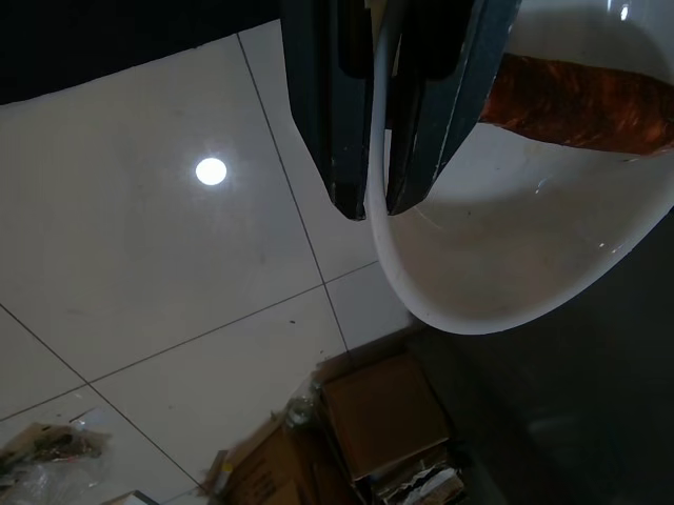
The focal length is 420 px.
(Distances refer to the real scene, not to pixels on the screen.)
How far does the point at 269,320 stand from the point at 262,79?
1.610 ft

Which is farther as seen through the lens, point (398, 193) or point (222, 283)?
point (222, 283)

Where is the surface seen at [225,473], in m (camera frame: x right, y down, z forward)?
(-0.289, 0.553, 1.072)

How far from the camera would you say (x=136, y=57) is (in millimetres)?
564

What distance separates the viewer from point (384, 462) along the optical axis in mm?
881

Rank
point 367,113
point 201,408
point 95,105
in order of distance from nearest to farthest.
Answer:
point 367,113, point 95,105, point 201,408

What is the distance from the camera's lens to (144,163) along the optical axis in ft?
2.145

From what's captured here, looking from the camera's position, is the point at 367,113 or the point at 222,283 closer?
the point at 367,113

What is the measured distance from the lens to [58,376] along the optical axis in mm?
808

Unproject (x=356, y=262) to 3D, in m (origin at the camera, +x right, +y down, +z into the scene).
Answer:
(0.041, 0.006, 0.913)

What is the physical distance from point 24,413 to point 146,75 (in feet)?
2.321

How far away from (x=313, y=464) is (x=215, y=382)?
31.2 cm

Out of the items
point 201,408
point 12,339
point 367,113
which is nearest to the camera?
point 367,113

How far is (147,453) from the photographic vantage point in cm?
99.0

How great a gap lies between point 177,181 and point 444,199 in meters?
0.631

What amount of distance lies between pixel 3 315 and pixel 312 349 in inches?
23.74

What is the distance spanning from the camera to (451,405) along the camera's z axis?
0.931 metres

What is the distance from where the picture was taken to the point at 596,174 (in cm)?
16.4

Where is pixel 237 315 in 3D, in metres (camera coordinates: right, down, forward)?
(-0.211, 0.116, 0.878)

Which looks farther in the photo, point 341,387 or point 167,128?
point 341,387

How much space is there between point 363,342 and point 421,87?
3.332 ft

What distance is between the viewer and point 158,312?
816mm

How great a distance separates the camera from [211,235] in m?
0.770
